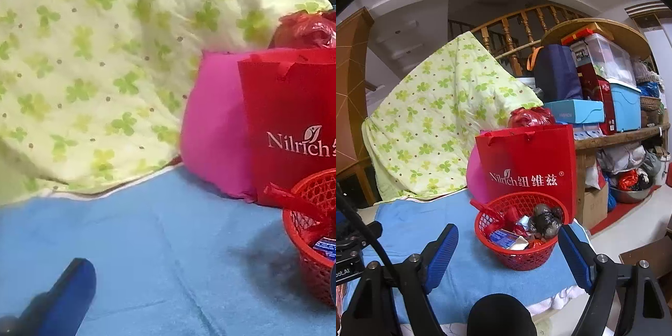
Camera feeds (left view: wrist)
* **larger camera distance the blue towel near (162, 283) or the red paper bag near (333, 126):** the blue towel
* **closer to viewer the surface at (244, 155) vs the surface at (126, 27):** the surface at (244, 155)
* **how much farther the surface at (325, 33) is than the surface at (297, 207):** 141mm
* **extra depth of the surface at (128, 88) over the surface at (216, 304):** 722mm
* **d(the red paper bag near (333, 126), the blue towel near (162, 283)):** 402mm
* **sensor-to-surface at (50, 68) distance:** 1087mm
